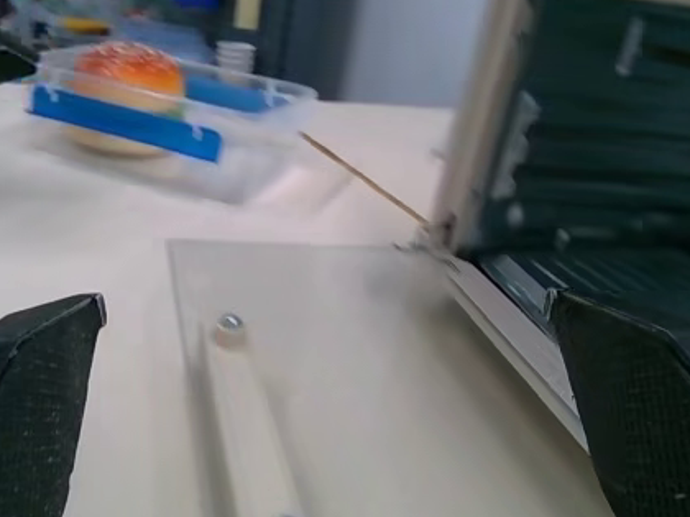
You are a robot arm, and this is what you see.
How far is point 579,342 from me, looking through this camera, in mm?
95 mm
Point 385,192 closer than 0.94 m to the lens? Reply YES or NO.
YES
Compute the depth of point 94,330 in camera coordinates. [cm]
9.4 cm
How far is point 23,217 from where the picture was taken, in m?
0.372 m
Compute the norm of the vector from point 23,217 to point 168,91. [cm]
15.5 cm
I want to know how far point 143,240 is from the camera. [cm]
37.9 cm
